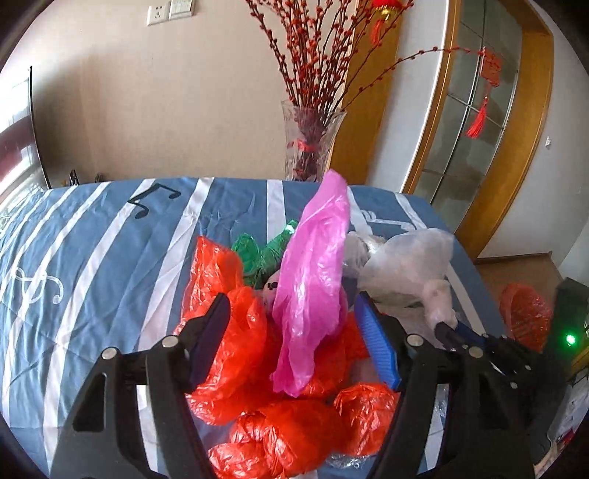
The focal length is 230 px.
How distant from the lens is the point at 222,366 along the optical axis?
0.322 feet

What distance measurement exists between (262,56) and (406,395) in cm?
78.0

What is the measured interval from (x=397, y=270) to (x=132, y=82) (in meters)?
0.921

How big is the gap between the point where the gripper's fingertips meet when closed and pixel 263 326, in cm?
2.5

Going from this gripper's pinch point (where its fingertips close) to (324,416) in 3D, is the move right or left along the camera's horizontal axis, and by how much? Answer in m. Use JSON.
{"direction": "right", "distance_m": 0.020}

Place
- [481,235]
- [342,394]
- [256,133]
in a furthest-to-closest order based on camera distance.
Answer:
1. [481,235]
2. [256,133]
3. [342,394]

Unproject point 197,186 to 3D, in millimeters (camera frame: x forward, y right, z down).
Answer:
(375, -171, -97)

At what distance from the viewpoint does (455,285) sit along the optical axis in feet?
0.889

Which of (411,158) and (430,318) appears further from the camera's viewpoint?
(411,158)

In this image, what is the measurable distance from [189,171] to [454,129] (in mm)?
1415

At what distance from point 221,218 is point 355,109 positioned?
60.8cm

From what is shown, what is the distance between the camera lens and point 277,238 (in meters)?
0.260

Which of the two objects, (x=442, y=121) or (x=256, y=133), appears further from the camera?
(x=442, y=121)

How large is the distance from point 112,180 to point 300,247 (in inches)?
41.31

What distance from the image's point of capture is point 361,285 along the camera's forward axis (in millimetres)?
223

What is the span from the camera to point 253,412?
11.8 cm

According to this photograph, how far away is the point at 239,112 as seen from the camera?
25.49 inches

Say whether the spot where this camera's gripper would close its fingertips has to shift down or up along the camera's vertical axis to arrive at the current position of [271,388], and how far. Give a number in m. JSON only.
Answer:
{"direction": "down", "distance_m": 0.061}

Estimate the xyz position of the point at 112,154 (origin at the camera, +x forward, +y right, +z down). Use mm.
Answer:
(656, -735, -353)

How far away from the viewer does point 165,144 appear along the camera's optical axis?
2.241ft

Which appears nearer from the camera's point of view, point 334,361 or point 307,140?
point 334,361

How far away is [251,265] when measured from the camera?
0.774 feet

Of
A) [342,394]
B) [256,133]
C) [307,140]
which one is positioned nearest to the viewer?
[342,394]

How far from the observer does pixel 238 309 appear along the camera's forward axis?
14.2cm

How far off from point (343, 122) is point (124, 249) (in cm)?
72.4

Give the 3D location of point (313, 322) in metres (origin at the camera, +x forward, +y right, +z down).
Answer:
(0.097, 0.010, 0.037)

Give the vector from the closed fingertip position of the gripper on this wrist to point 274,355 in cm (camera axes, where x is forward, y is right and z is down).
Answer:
(0.3, -1.2, 3.9)
